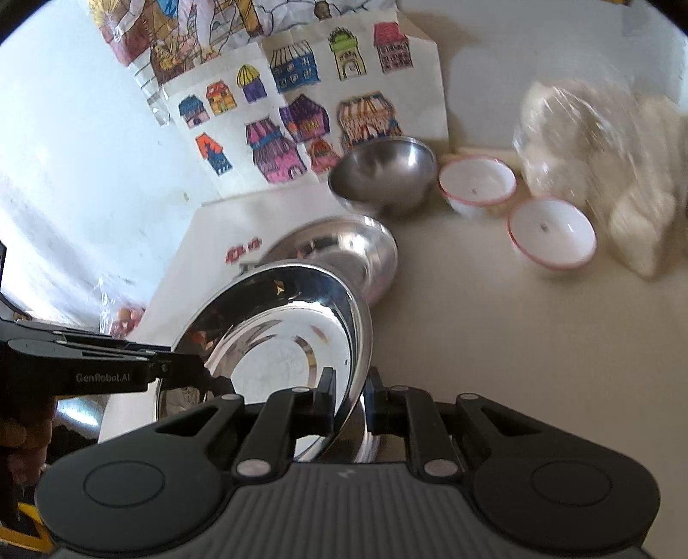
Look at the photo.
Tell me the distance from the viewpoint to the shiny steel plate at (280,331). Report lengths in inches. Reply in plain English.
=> The shiny steel plate at (280,331) lies at roughly 7.6 inches from the camera.
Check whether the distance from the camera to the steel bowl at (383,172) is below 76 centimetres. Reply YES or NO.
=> YES
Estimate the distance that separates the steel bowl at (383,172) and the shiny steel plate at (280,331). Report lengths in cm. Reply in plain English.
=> The 3D distance between the steel bowl at (383,172) and the shiny steel plate at (280,331) comes to 25.7 centimetres.
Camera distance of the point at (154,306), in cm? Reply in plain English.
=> The distance from the camera to the point at (154,306) is 42.7 centimetres.
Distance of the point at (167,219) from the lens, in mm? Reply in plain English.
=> In camera coordinates, the point at (167,219) has a depth of 592 millimetres.
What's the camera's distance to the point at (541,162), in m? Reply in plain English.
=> From the lens, the point at (541,162) is about 0.255 metres away.
